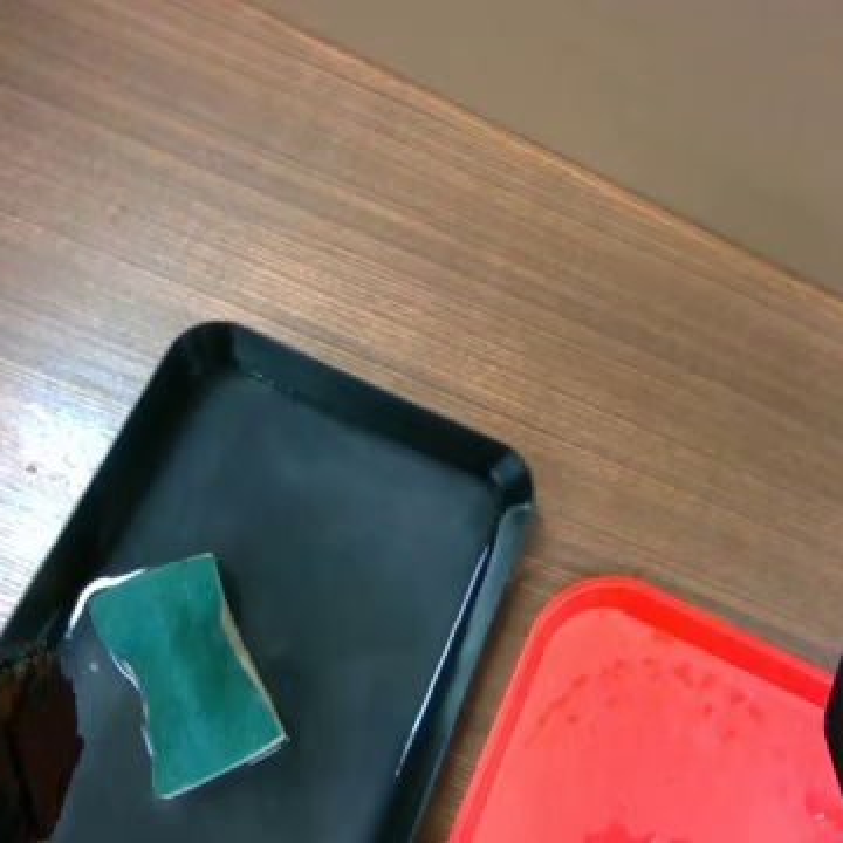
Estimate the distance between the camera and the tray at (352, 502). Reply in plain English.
The tray at (352, 502) sits about 382 millimeters away.
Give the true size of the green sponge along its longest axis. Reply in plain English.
I'd put the green sponge at 89 millimeters.
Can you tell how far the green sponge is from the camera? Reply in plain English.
That's 322 millimeters.
